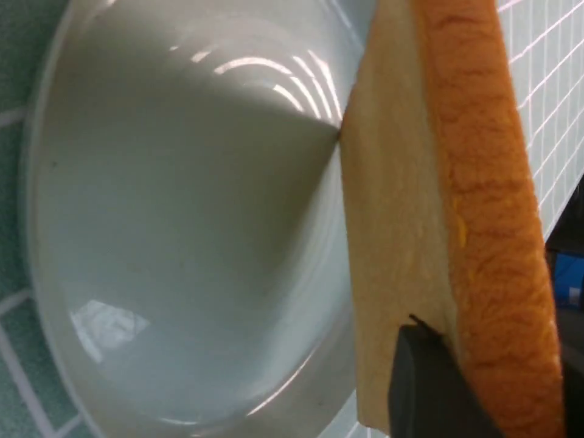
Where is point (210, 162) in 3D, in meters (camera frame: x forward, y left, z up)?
(0.169, 0.025, 0.018)

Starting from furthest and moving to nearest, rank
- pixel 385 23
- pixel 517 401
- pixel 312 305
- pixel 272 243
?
pixel 312 305 → pixel 272 243 → pixel 385 23 → pixel 517 401

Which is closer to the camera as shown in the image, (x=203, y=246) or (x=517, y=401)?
(x=517, y=401)

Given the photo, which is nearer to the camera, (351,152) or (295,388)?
(351,152)

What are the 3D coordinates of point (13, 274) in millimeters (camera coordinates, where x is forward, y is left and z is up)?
(126, 66, -13)

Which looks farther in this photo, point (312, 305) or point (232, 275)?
point (312, 305)

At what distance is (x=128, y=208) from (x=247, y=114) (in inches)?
2.21

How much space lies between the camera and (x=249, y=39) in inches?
7.01

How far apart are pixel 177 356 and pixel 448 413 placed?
10.0 cm

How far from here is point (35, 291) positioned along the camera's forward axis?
122 mm

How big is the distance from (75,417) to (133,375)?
1.8 cm

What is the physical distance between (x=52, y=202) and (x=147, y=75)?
44mm

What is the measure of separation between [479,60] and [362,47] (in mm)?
136

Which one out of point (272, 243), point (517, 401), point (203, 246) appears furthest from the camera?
point (272, 243)

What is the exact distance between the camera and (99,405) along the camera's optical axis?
0.141 m

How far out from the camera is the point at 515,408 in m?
0.089

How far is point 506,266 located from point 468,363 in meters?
0.017

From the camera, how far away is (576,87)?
563mm

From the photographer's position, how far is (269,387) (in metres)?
0.210

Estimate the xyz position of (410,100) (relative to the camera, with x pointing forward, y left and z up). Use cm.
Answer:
(11.2, -2.3, 2.4)

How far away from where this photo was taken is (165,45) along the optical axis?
149 mm

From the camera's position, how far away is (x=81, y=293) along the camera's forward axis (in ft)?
0.438

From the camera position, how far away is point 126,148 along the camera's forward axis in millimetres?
141
